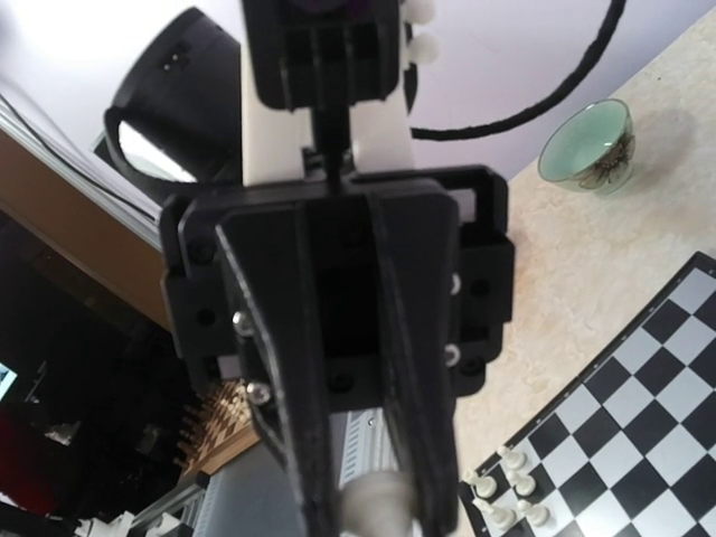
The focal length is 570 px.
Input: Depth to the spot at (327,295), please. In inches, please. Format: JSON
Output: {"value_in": 6.1}
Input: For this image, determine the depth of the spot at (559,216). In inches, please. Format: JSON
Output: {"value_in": 25.2}
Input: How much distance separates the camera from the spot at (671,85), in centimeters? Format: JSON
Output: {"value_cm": 61.2}
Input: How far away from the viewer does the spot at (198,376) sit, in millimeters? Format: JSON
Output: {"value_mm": 172}
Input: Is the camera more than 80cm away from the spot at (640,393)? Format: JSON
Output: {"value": false}
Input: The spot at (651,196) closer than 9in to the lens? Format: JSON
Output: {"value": false}
